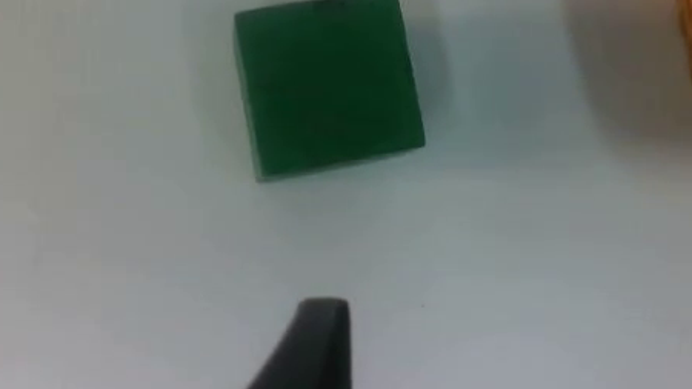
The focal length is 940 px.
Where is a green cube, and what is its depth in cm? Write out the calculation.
Pixel: (326, 69)
Endpoints: (243, 98), (411, 66)
Apparent size = sqrt((411 - 243)**2 + (98 - 66)**2) = 171 px
Actual size ~ 4.9 cm
Distance = focal length * actual size / apparent size = 940 * 4.9 / 171 = 26.9 cm
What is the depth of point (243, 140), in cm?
31.3
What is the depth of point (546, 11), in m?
0.335
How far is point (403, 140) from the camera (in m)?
0.271
